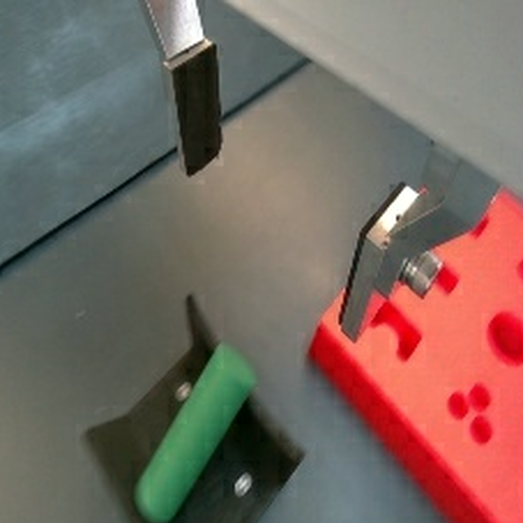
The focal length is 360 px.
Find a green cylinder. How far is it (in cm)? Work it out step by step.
Position in the image: (226, 381)
Endpoints: (173, 425), (212, 448)
Span in the image = sqrt((212 - 173)**2 + (448 - 425)**2) = 45 px
Physical span ~ 3.0 cm
Distance from the camera = focal length * physical span / span in the image = 360 * 3.0 / 45 = 24.0 cm
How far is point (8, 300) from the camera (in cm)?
33.6
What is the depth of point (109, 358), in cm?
32.3
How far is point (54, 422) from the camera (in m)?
0.298
